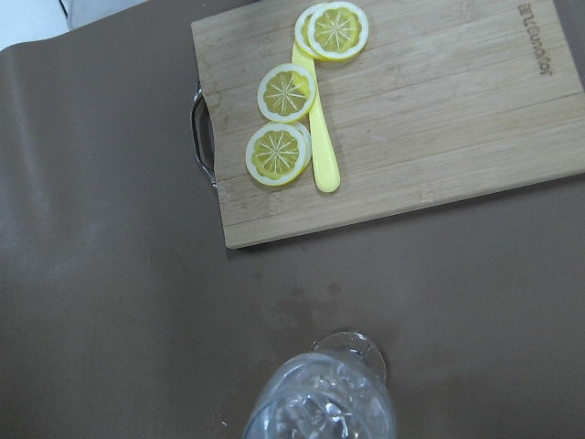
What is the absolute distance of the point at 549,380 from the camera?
33.6cm

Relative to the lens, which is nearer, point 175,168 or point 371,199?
point 371,199

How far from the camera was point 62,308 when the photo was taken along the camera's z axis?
1.429ft

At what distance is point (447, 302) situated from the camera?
0.360 meters

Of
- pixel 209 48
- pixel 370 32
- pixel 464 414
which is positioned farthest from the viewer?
pixel 209 48

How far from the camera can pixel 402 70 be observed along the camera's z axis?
38.5 centimetres

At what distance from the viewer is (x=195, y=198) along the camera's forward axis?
42.4 centimetres

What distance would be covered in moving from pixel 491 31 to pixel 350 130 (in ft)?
0.494

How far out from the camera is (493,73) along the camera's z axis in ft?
1.208

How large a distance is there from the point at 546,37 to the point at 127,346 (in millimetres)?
477

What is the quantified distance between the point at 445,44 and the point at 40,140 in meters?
0.437

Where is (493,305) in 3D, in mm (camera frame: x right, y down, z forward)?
(167, 73, 353)

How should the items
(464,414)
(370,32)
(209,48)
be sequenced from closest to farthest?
(464,414), (370,32), (209,48)

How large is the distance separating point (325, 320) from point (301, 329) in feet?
0.079

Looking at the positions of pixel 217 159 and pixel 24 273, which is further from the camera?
pixel 24 273

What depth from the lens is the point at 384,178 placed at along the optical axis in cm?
37.4

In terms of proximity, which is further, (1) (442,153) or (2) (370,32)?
(2) (370,32)

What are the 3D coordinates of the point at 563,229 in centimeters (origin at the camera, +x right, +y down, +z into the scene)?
(22.4, 0.9, 35.0)

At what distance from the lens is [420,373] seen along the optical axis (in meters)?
0.356

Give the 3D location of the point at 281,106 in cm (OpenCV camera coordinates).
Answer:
(-1.1, -10.4, 39.5)

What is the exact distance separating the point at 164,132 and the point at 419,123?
25.6 centimetres

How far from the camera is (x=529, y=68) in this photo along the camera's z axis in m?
0.362

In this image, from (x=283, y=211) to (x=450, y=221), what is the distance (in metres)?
0.147
